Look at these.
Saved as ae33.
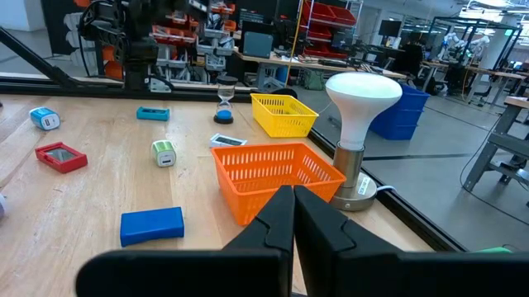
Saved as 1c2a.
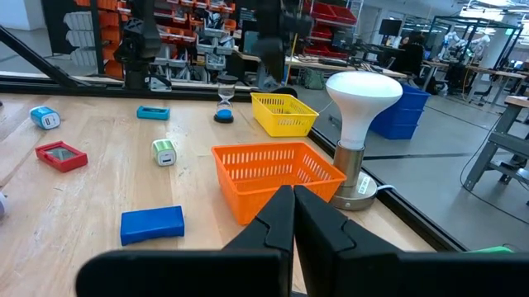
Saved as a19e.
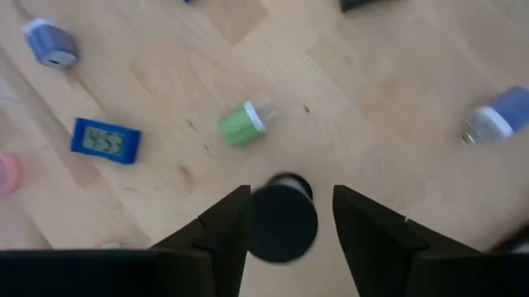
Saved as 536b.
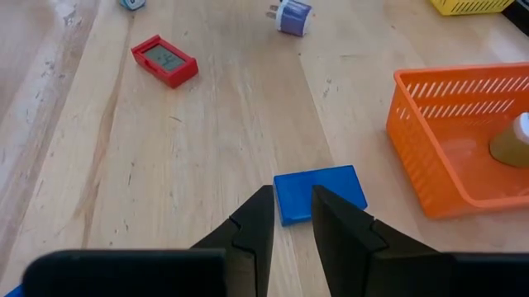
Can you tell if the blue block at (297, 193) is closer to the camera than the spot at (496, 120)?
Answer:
Yes
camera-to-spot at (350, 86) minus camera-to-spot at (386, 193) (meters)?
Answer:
0.07m
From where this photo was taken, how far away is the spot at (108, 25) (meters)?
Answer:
0.32m
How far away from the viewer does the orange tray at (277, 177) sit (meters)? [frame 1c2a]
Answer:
0.42m
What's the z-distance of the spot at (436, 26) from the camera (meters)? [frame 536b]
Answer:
0.34m
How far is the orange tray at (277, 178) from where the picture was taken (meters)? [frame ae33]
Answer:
0.42m
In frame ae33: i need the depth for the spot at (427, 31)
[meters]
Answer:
4.34m
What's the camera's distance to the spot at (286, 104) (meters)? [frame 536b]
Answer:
0.26m
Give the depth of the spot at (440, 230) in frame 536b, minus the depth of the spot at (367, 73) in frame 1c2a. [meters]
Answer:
-0.15m
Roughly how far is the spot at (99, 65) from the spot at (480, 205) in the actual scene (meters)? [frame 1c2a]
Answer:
3.48m
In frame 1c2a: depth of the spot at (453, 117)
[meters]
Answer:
4.32m
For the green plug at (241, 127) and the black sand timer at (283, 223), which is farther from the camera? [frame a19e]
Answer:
The green plug
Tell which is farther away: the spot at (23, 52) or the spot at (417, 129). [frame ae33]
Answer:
The spot at (417, 129)
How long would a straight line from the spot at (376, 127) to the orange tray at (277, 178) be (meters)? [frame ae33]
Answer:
3.15m
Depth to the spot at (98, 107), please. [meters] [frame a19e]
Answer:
0.28m
